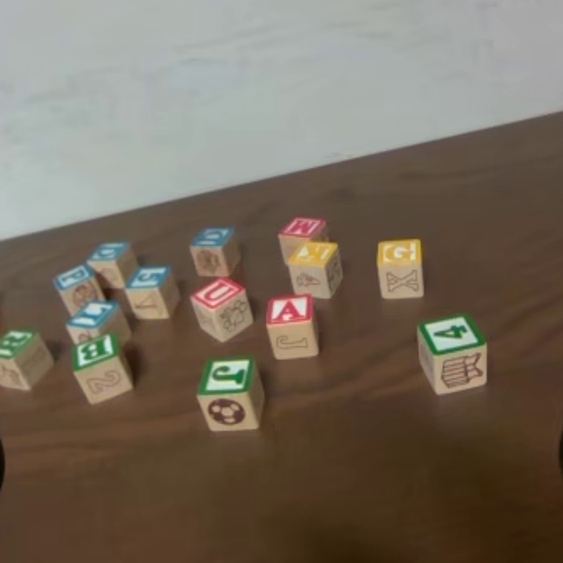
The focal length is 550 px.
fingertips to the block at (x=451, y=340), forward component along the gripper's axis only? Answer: 0.187 metres from the fingertips.
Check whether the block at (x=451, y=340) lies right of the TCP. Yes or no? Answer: Yes
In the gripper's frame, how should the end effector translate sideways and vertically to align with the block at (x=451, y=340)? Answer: It's 0.099 metres right and 0.098 metres down.
